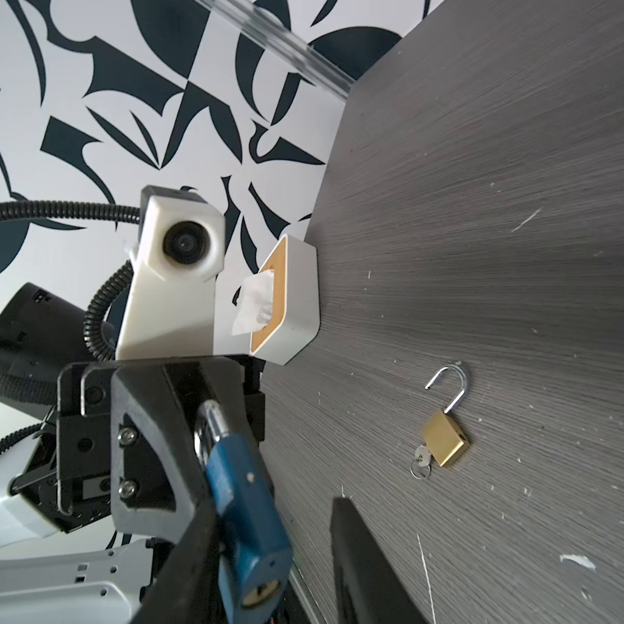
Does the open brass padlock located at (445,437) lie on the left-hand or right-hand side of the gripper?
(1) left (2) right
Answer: (2) right
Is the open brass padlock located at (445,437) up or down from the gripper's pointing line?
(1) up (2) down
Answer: (2) down
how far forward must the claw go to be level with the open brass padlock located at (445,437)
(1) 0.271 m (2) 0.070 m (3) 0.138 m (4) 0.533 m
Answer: (3) 0.138 m
